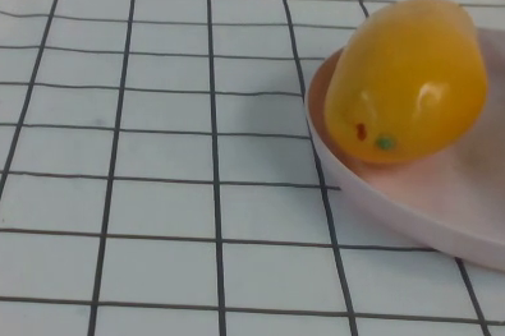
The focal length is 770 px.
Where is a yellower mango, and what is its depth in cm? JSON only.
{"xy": [405, 81], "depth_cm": 30.3}
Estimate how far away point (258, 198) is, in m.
0.331
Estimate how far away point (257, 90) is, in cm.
39.5
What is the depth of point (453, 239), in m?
0.291
